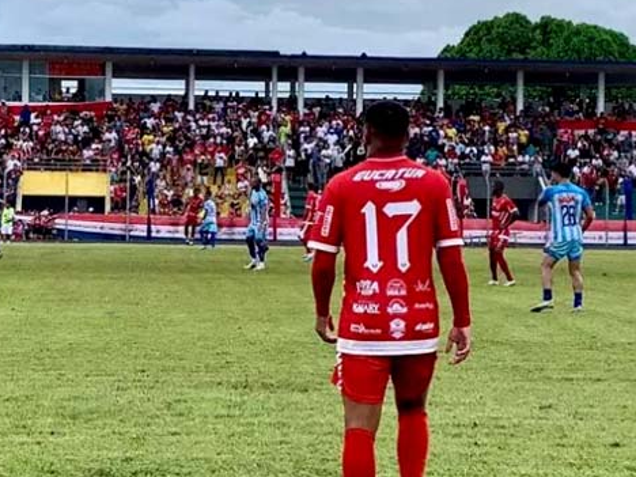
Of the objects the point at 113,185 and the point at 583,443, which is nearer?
the point at 583,443

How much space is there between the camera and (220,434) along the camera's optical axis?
8.83 metres

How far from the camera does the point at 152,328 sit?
15608 millimetres

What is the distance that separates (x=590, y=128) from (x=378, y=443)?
5513 centimetres

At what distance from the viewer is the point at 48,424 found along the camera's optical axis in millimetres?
9091

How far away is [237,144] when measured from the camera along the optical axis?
56.2 metres

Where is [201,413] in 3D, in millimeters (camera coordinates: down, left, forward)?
(1324, 881, 9620)

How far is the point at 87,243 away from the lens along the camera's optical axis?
1719 inches

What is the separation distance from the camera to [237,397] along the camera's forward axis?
10407 mm

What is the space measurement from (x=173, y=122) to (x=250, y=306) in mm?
40804

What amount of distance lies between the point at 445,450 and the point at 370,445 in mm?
2418

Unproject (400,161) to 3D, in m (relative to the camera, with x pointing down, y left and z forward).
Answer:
(-0.38, -0.40, 6.24)

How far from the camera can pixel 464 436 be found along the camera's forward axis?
8953 millimetres

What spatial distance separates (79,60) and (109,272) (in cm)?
3928

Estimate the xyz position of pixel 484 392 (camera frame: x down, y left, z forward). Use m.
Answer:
(1.31, -1.41, 10.98)

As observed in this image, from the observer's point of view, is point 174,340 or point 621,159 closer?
point 174,340

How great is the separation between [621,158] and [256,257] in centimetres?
3033

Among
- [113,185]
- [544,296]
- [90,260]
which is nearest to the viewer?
[544,296]

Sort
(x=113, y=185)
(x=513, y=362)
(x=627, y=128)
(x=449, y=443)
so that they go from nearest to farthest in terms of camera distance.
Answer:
1. (x=449, y=443)
2. (x=513, y=362)
3. (x=113, y=185)
4. (x=627, y=128)

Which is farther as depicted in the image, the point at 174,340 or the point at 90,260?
the point at 90,260

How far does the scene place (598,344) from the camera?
14.6m

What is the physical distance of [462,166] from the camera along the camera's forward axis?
52.9m

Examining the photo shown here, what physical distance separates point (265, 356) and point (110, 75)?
5299 cm
